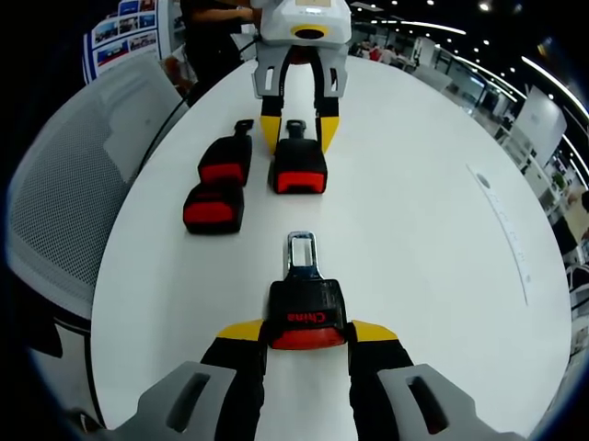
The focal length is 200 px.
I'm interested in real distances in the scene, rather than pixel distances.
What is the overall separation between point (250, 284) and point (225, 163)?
11.6 centimetres

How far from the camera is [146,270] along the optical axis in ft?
0.47

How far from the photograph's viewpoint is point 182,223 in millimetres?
171

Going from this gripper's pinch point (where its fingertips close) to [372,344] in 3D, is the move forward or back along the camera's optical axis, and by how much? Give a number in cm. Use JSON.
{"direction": "back", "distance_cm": 4.9}

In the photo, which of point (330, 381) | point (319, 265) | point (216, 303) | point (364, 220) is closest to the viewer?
point (330, 381)

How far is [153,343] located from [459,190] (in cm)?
43.4

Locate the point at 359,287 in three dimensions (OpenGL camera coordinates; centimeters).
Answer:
(4.9, -4.8, -15.1)

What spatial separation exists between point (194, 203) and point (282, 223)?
82mm

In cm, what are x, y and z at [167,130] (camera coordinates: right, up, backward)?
(-25.6, 19.1, -27.9)

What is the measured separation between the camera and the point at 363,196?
0.20 metres

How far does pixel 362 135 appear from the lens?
0.28 meters

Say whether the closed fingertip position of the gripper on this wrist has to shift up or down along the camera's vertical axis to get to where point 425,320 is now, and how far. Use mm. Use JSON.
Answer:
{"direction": "down", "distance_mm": 21}

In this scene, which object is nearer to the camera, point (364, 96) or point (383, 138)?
point (383, 138)

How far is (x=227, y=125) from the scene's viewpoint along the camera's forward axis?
0.27 metres

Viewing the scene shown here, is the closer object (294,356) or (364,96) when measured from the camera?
(294,356)

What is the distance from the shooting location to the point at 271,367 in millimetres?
115

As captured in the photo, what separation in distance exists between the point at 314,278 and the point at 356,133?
0.25 m

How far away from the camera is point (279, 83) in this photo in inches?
6.40

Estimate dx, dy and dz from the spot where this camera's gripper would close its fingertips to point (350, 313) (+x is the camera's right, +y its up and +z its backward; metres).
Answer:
(0.035, -0.005, -0.014)

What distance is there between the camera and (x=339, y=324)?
10.6cm

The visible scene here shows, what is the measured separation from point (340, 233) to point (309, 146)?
0.330 feet

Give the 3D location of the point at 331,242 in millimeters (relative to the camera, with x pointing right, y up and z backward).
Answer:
(28, -12, -172)

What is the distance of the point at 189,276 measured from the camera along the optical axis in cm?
14.5

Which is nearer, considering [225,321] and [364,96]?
[225,321]

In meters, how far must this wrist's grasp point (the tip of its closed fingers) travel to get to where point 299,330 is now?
0.02

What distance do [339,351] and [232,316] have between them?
85 millimetres

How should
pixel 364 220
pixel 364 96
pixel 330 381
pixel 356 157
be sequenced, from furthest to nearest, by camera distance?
1. pixel 364 96
2. pixel 356 157
3. pixel 364 220
4. pixel 330 381
